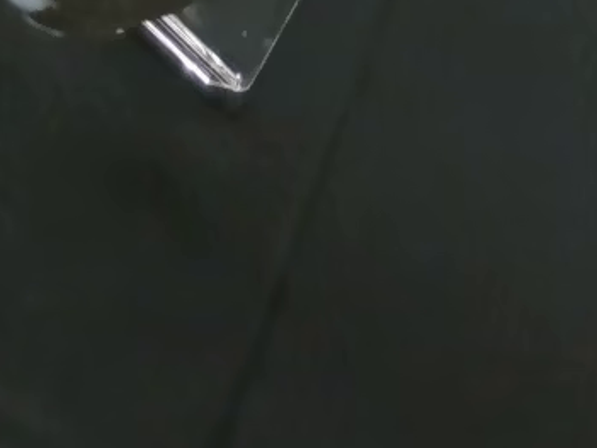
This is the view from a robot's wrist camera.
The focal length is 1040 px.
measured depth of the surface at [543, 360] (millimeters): 486
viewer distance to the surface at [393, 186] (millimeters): 449
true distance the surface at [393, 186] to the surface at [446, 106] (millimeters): 61
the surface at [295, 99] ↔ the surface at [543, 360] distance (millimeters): 173
